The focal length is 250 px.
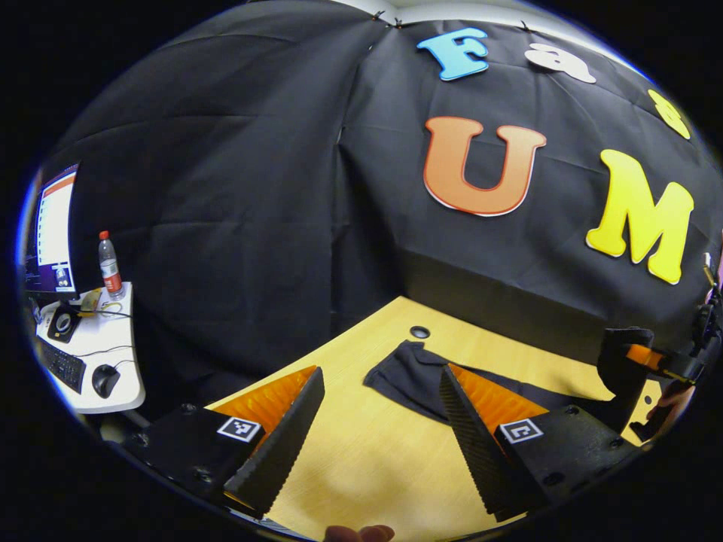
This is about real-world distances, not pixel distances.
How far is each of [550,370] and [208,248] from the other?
3.356 feet

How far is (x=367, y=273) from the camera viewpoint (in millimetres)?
780

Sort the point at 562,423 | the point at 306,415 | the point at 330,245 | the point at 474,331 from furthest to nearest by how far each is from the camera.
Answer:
1. the point at 330,245
2. the point at 474,331
3. the point at 306,415
4. the point at 562,423

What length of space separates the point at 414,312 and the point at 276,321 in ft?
1.54

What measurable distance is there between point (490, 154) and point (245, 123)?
26.91 inches

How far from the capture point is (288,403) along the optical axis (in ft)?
0.32

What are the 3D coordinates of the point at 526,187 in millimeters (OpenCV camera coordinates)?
(376, -226, 432)

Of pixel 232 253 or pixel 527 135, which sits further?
pixel 232 253

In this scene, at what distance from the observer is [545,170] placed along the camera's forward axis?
1.281ft

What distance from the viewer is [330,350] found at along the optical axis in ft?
1.56

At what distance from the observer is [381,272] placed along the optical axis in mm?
754

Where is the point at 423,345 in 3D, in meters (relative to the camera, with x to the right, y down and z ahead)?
(0.132, 0.186, 0.488)

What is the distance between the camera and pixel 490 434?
0.06 metres

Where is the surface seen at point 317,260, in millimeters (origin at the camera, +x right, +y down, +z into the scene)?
(-141, -40, 760)

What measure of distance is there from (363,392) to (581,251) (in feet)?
1.90

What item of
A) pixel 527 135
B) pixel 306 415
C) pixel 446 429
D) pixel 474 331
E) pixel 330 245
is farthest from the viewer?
pixel 330 245

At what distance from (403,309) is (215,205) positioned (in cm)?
64.7

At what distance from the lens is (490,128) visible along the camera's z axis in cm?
44.3

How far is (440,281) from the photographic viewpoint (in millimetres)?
628

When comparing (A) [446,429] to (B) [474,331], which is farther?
(B) [474,331]

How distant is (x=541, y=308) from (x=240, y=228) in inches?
33.60

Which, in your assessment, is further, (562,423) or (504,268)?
(504,268)

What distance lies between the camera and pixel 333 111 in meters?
0.60
